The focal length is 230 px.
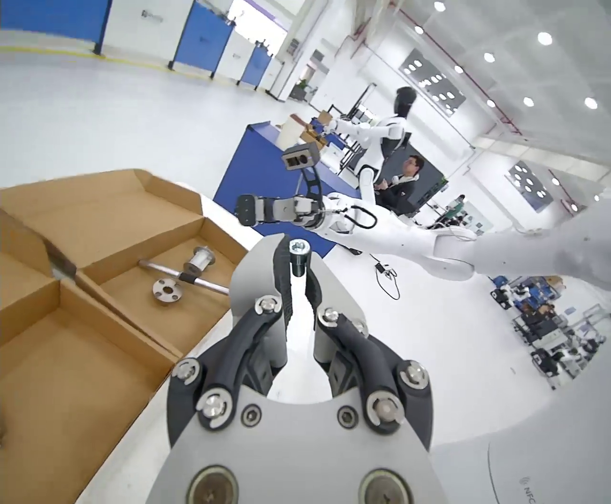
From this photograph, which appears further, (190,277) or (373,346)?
(190,277)

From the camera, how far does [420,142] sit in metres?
6.476

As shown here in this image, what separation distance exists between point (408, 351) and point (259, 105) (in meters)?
5.817

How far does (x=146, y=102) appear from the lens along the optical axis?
2.366 metres

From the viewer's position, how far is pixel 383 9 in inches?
198.28

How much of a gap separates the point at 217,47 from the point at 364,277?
489.8 cm

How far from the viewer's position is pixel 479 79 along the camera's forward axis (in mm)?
5056

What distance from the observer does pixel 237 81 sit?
18.489 feet

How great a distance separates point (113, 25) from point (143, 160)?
85.63 inches

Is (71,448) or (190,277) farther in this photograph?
(190,277)

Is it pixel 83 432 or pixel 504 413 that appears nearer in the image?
pixel 83 432

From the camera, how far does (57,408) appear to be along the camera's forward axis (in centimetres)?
26.1

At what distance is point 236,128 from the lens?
3484mm

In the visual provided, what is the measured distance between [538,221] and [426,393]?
8.682 metres

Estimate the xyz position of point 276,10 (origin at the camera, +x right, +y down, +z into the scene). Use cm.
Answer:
(-45.1, -517.6, 444.3)

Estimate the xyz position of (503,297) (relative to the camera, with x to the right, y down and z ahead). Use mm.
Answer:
(5397, 1054, 5694)

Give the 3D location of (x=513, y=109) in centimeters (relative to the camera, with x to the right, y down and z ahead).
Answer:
(519.6, -357.0, 500.5)

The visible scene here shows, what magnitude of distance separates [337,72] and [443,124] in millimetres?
3316

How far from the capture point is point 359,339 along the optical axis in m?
0.080

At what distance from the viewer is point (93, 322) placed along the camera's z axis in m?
0.341

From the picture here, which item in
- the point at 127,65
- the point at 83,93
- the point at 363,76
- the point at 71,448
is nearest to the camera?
the point at 71,448

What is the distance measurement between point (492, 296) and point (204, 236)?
7583 millimetres

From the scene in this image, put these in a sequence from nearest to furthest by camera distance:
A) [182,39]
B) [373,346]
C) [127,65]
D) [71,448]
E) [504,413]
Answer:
[373,346]
[71,448]
[504,413]
[127,65]
[182,39]
